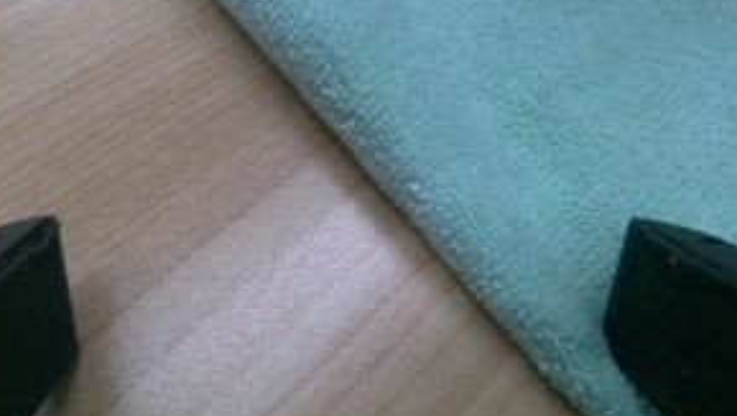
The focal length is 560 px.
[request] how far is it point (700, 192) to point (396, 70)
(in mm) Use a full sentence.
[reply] The direct distance between point (700, 192) and point (396, 70) works out to 58 mm.
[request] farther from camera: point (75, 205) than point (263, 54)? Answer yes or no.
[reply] No.
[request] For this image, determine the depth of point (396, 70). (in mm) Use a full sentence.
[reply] From where the picture was taken, point (396, 70) is about 105 mm away.
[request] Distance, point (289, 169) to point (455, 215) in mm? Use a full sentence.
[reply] The 3D distance between point (289, 169) and point (455, 215) comes to 35 mm.
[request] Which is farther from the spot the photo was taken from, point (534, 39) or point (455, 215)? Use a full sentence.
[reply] Of point (534, 39) and point (455, 215), the one sitting further away is point (534, 39).
